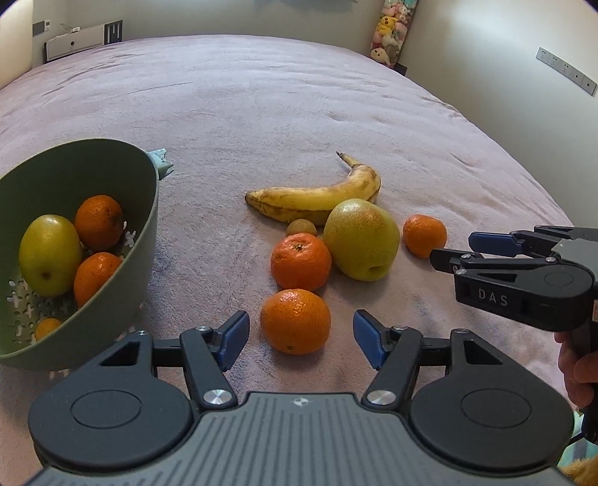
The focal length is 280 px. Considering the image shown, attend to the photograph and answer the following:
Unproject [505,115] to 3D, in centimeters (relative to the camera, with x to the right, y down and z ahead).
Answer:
(126.5, -83.3, 122.6)

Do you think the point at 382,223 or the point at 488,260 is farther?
the point at 382,223

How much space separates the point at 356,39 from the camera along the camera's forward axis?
189.5cm

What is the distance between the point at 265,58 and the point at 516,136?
148.2 cm

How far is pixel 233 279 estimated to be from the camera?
0.707 ft

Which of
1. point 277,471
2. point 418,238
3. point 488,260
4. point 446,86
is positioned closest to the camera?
point 277,471

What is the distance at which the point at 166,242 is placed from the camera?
22.5 centimetres

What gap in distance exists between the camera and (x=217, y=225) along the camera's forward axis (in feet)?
0.816

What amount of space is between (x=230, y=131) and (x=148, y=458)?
397 millimetres

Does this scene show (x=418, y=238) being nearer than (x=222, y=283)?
No

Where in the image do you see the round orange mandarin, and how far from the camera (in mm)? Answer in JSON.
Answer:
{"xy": [295, 321], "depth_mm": 170}

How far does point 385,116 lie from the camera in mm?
539

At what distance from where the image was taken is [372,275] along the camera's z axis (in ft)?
0.727

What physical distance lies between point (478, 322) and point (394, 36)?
98.21 inches

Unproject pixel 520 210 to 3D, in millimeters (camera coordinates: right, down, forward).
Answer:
(431, -78, 419)

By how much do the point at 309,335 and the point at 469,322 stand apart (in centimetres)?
16.9

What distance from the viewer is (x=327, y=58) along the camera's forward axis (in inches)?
35.69

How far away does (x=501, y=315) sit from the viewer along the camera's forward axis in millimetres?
117
